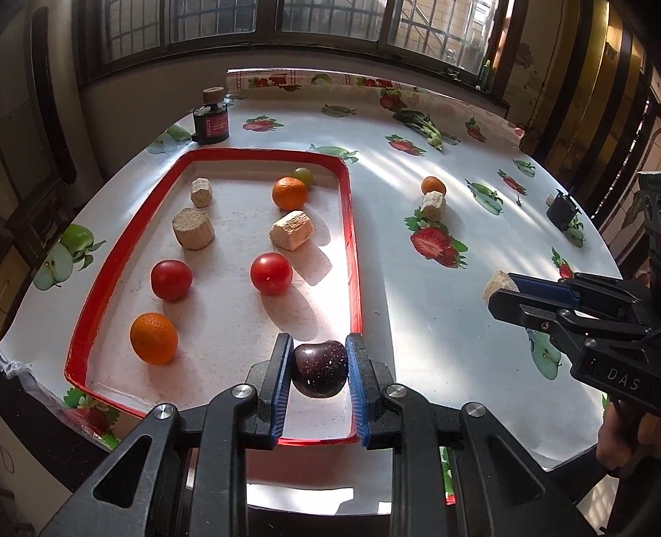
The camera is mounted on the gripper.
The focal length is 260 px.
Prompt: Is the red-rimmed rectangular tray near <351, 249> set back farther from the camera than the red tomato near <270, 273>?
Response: yes

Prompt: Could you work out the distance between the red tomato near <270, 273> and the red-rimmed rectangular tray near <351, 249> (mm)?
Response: 70 millimeters

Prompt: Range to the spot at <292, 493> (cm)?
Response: 11.1 centimeters

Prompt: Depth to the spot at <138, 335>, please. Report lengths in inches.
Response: 5.2 inches

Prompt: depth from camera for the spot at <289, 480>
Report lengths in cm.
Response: 11.8 centimeters

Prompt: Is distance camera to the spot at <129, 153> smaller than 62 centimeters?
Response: no

